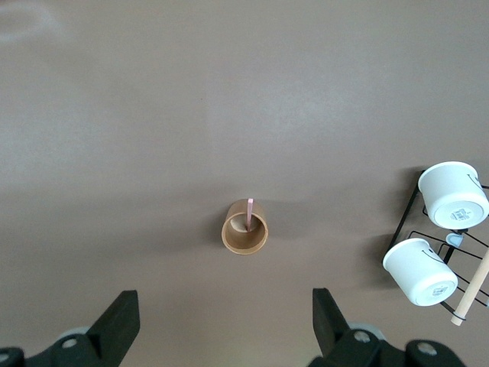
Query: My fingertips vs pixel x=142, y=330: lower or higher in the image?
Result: Higher
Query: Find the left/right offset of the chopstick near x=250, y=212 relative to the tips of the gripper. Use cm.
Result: Right 2 centimetres
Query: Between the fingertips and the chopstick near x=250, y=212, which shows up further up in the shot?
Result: The chopstick near x=250, y=212
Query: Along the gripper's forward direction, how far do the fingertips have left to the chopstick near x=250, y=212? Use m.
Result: 0.36 metres
